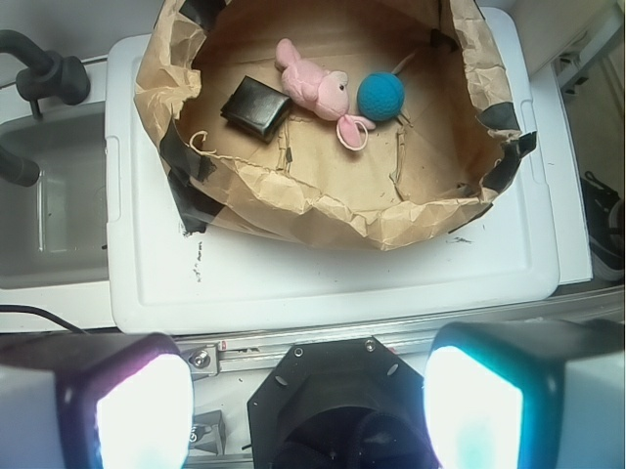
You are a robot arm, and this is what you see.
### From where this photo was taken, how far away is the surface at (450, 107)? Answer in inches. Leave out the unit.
12.0

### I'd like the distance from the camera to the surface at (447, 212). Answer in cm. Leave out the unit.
20.8

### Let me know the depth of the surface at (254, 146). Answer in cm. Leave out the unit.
31.8

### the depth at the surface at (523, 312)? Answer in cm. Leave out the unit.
31.1

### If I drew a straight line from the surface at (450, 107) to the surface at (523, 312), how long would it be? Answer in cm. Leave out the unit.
21.6

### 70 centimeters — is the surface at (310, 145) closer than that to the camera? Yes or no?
yes

